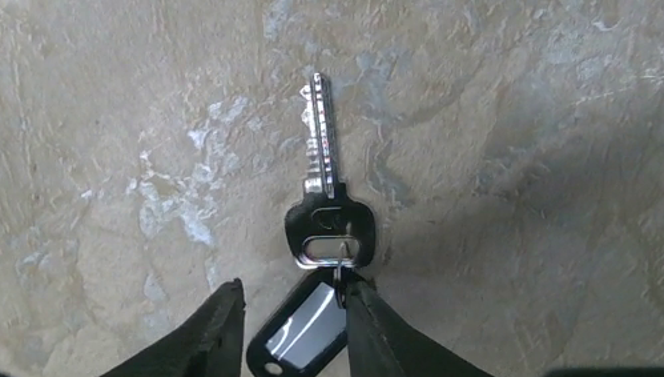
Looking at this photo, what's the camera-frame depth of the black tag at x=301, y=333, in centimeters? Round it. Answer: ~17 cm
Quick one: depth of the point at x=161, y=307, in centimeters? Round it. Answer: ~17 cm
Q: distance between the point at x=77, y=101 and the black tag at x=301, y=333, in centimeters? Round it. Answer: ~9 cm
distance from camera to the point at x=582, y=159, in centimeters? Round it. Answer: ~14 cm
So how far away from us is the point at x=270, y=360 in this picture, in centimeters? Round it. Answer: ~17 cm
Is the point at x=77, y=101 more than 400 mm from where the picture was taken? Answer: no
